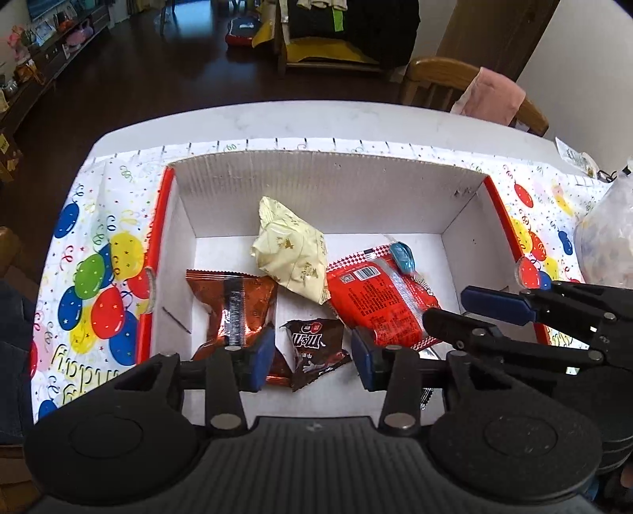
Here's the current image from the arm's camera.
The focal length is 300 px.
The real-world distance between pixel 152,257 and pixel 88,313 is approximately 16 cm.
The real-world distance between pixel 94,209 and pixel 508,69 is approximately 289 cm.
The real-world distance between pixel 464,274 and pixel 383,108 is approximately 31 cm.
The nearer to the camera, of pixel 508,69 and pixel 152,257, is pixel 152,257.
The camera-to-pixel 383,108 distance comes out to 43 cm.
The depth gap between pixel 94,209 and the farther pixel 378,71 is 136 cm.
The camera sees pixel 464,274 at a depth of 28 cm.
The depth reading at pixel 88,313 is 23 cm.
